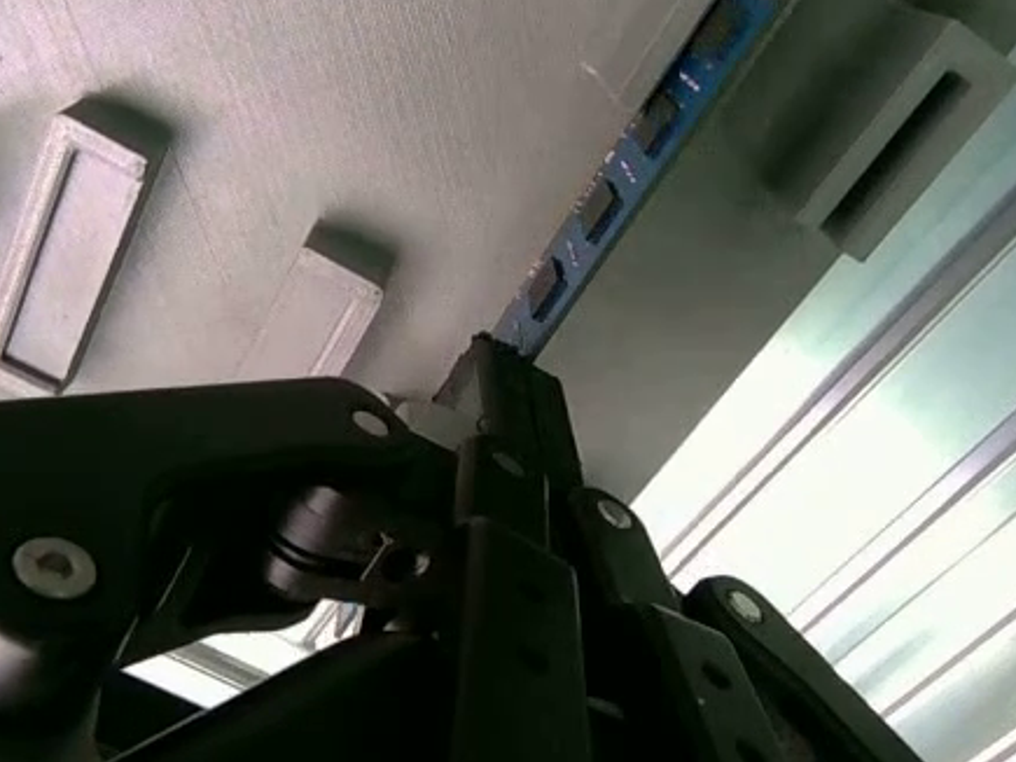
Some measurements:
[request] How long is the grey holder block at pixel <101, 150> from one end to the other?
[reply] 0.059 m
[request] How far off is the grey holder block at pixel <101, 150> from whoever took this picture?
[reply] 0.160 m
